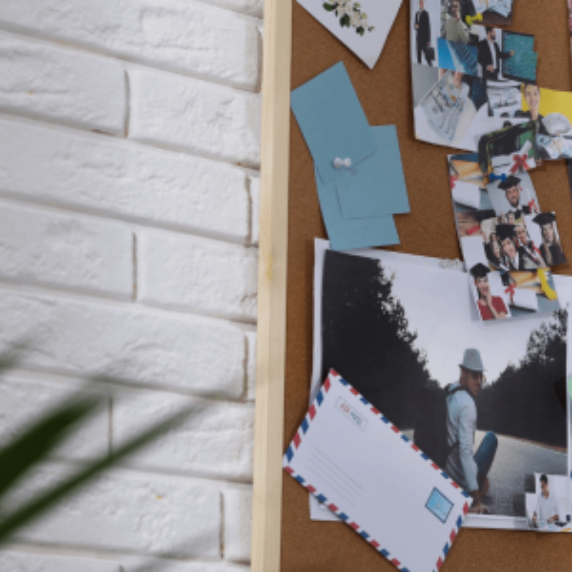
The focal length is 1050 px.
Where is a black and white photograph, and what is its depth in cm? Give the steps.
Location: (450, 370)
Opposite edges: (317, 252), (569, 469)
Apparent size = sqrt((569 - 317)^2 + (469 - 252)^2) = 333 px
Actual size ≈ 26.0 cm
Depth = focal length * actual size / apparent size = 1050 * 26.0 / 333 = 82.0 cm
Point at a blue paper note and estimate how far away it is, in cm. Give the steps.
Location: (332, 121)
Opposite edges: (319, 75), (344, 172)
Apparent size = sqrt((344 - 319)^2 + (172 - 75)^2) = 100 px
Actual size ≈ 7.7 cm
Depth = focal length * actual size / apparent size = 1050 * 7.7 / 100 = 80.8 cm
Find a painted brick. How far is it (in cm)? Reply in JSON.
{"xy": [103, 342], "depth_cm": 72.4}
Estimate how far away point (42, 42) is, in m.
0.727
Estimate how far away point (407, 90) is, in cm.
83.3
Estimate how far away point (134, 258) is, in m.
0.739
